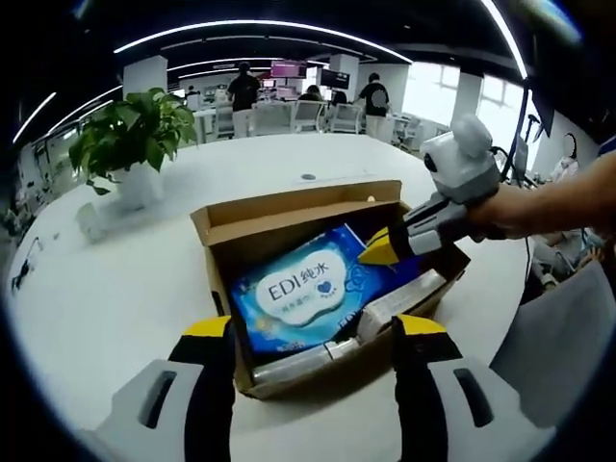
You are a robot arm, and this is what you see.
Q: Who is nearer to the camera, the blue soft pack @ (310, 289) or the surface at (216, 329)?
A: The surface at (216, 329).
Q: distance from camera to the surface at (471, 133)?
A: 4.7 inches.
Q: What's the camera's distance to the surface at (365, 115)?
A: 128.3 inches.
Q: 300 inches — is the surface at (421, 129) closer than that to the camera? Return a boolean.
A: True
Q: Camera distance of the surface at (347, 177)?
A: 23.3 inches.
